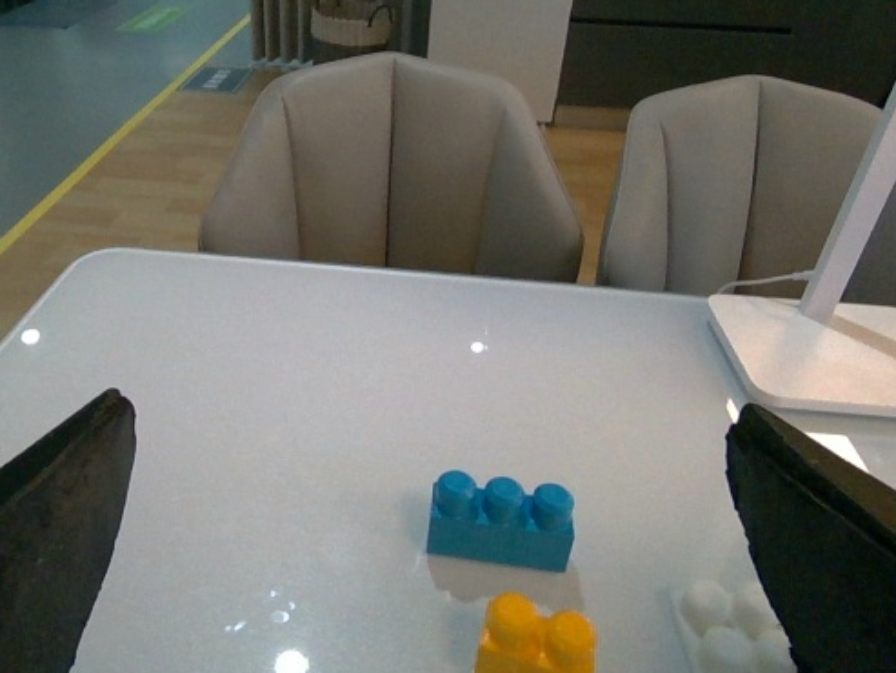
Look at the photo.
- the blue brick width, estimated (inches): 2.4
